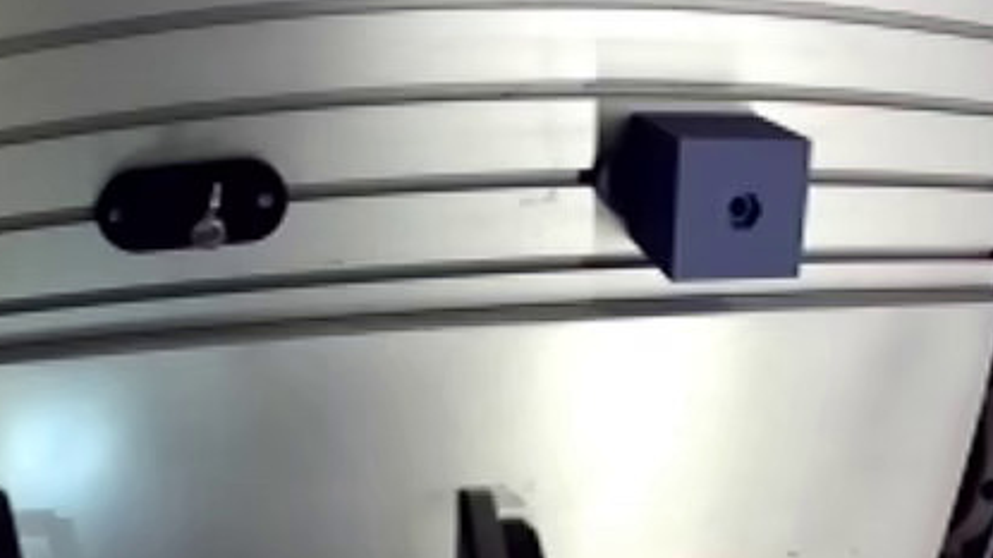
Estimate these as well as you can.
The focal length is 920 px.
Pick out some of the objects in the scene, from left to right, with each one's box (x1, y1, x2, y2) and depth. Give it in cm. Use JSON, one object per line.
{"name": "black oval plate", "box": [93, 158, 287, 251], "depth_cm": 47.0}
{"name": "silver key", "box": [191, 182, 227, 249], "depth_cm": 44.1}
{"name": "blue box", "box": [601, 113, 809, 280], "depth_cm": 42.4}

